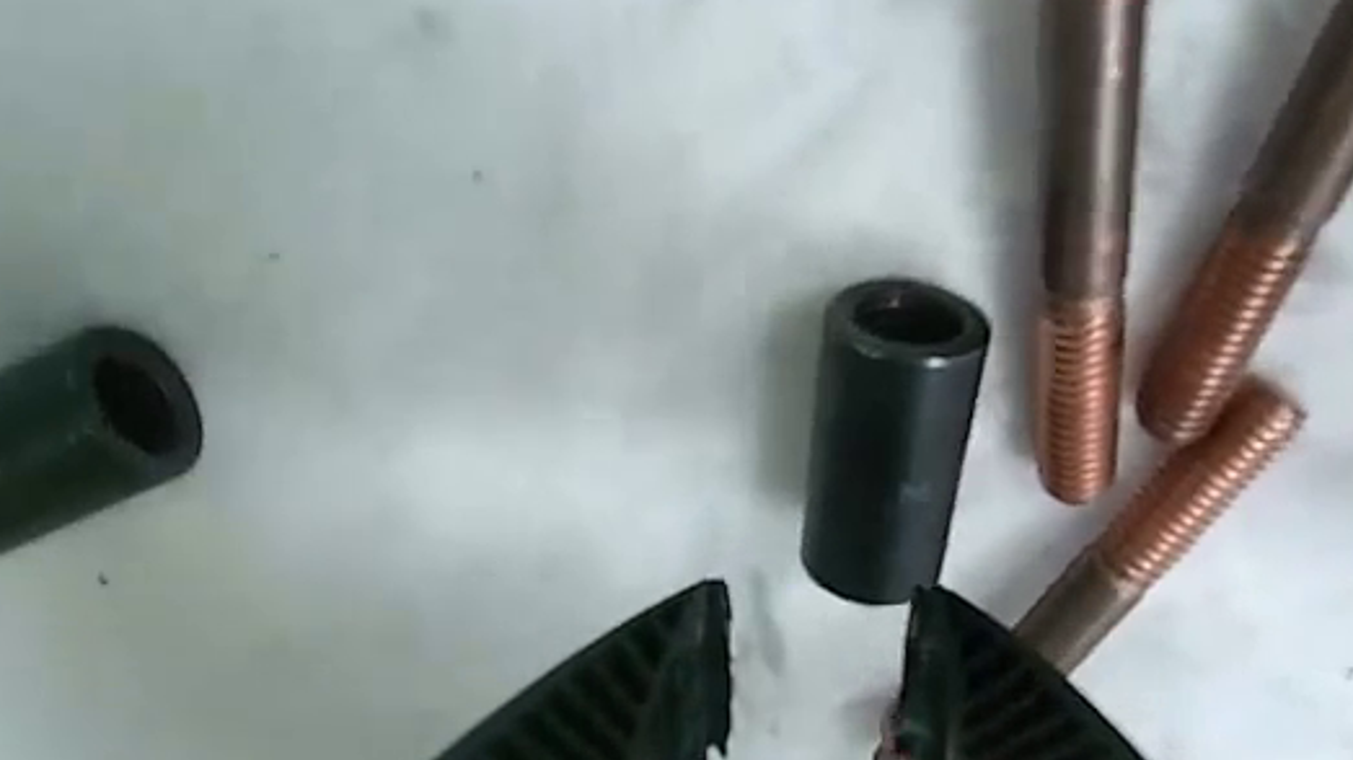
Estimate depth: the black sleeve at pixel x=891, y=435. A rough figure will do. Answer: It's roughly 13 centimetres from the lens.
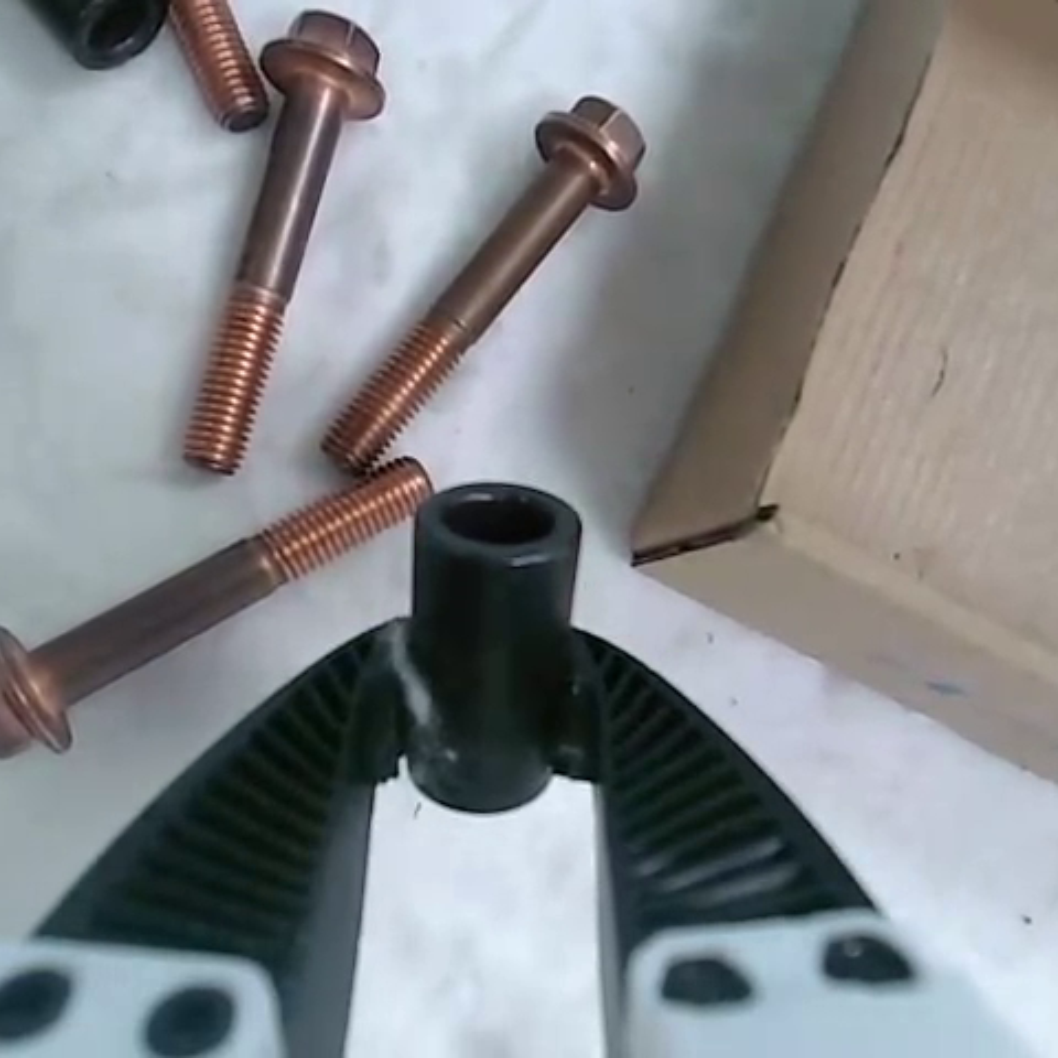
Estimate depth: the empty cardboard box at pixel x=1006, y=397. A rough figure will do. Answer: It's roughly 21 centimetres from the lens.
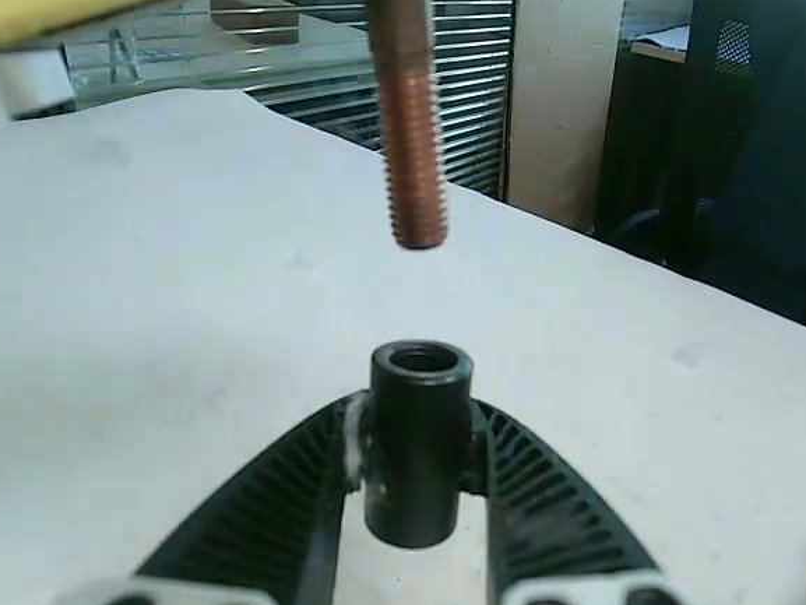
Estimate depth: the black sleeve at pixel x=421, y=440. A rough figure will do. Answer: It's roughly 12 centimetres from the lens.
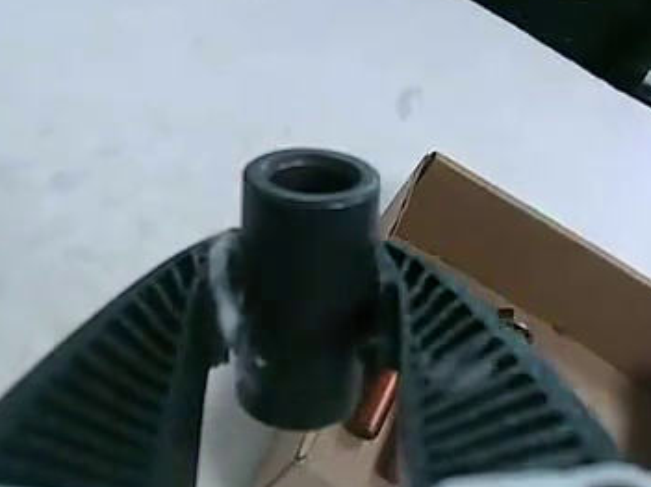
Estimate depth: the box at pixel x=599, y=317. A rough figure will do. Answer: It's roughly 37 centimetres from the lens.
